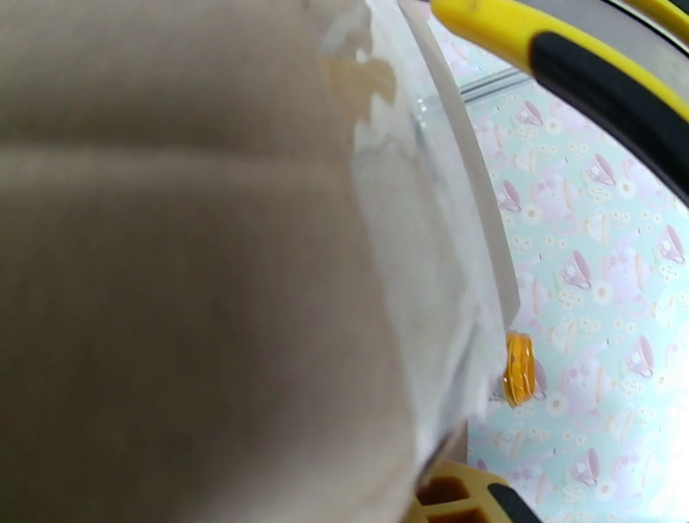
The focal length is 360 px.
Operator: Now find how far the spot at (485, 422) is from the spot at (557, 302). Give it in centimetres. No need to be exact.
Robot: 23
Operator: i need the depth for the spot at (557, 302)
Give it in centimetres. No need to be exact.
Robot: 49
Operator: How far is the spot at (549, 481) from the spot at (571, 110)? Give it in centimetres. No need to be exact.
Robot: 66
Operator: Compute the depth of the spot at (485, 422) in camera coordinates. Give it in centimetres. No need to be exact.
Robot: 51
